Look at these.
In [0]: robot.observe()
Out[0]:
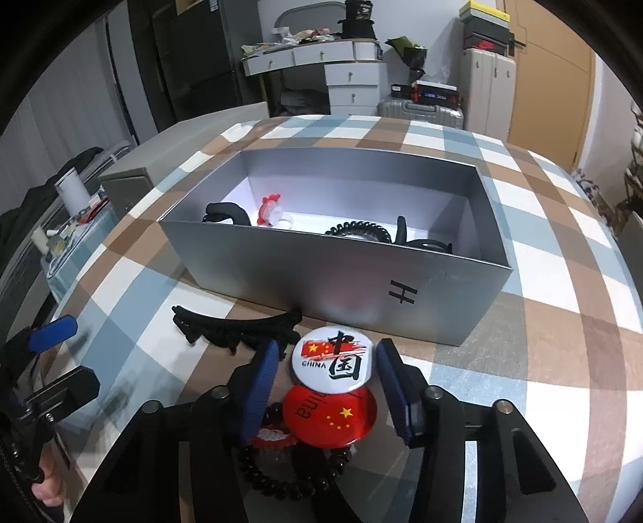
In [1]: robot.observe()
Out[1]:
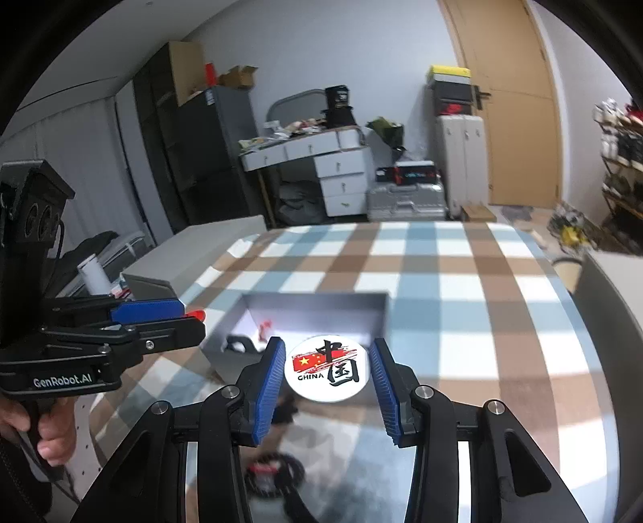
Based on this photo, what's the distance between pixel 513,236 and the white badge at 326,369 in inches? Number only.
19.7
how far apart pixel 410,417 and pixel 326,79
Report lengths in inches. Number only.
88.7
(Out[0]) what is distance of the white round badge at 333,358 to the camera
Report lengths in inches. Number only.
4.6
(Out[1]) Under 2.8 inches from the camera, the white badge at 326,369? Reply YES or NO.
NO
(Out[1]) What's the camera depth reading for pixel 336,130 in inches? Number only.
56.3
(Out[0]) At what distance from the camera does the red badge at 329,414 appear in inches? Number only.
3.7
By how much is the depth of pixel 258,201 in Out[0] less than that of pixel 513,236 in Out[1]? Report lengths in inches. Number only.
7.5
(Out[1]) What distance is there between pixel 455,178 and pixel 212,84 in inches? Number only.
87.6
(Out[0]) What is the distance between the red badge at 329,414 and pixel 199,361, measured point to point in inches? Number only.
3.4
